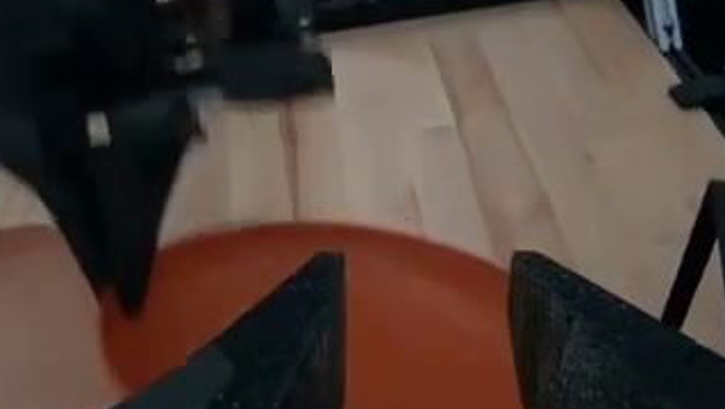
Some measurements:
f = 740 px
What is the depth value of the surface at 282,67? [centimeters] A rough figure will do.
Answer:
about 26 cm
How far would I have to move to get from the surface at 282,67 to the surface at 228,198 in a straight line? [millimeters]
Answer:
about 315 mm
